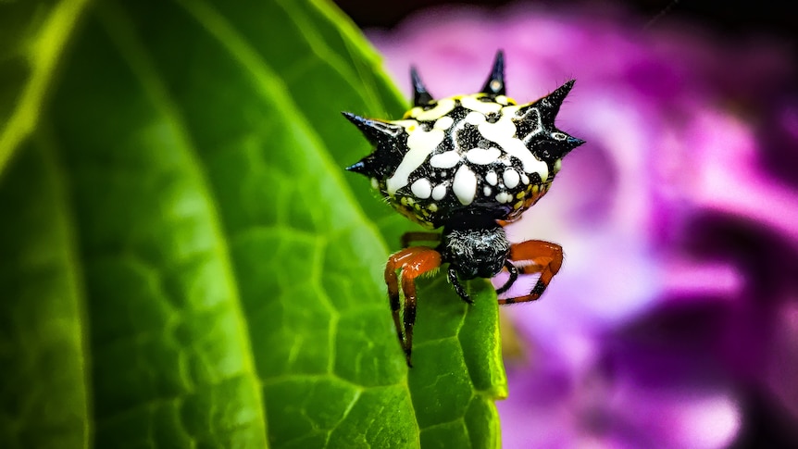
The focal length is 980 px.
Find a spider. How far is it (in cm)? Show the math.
Location: (465, 186)
Endpoints: (409, 364), (501, 53)
Size in the image = √((501 - 409)² + (364 - 53)²) = 324 px
True size ≈ 1.3 cm
Depth = focal length × true size / size in the image = 980 × 1.3 / 324 = 3.9 cm
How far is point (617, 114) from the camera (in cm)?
5.4
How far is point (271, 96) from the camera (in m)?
0.04
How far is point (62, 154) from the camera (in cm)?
3.9
